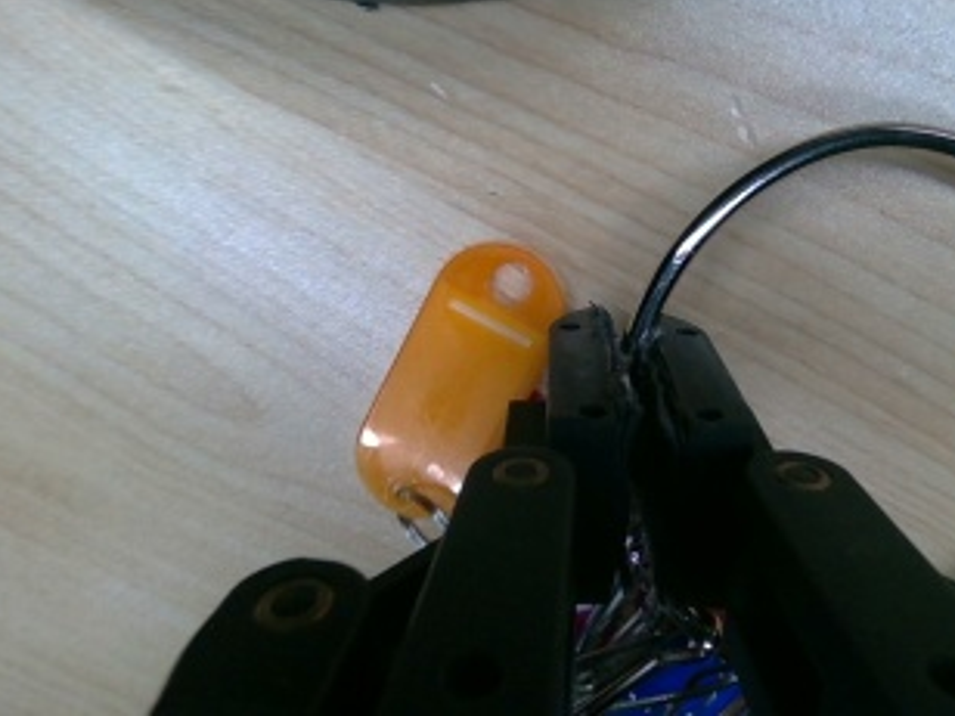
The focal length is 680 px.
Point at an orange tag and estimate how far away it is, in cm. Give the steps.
Position in the image: (472, 354)
Edge pixels: (397, 510), (526, 252)
Apparent size = √((526 − 397)² + (510 − 252)²) = 288 px
Physical size ≈ 4.3 cm
Depth = focal length × physical size ÷ apparent size = 680 × 4.3 ÷ 288 = 10.2 cm
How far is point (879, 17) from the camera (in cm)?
9.9
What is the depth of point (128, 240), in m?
0.11
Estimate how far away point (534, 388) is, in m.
0.09
